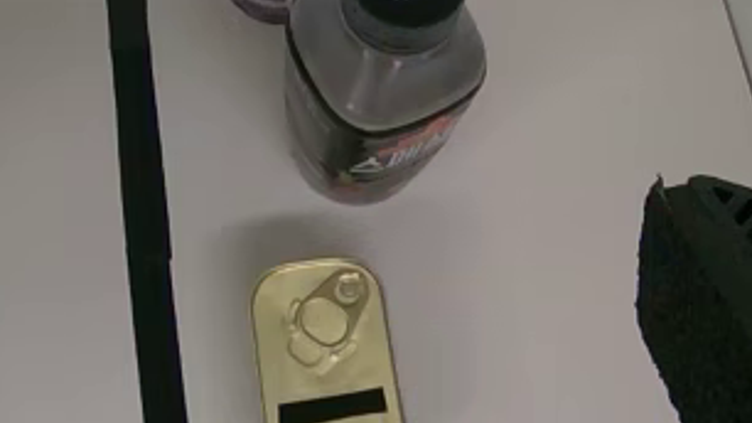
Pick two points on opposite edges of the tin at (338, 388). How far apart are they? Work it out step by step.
Actual span ≈ 5.3 cm
Endpoints: (260, 397), (394, 382)
Apparent span = √((394 − 260)² + (397 − 382)²) = 135 px
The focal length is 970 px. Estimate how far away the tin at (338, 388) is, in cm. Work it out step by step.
Distance from the camera = focal length × actual span ÷ apparent span = 970 × 5.3 ÷ 135 = 38.1 cm
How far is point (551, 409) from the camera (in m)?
0.436
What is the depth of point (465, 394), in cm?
43.3
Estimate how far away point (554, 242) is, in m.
0.462
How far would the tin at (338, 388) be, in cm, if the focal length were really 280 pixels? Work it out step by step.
Distance from the camera = focal length × actual span ÷ apparent span = 280 × 5.3 ÷ 135 = 11.0 cm
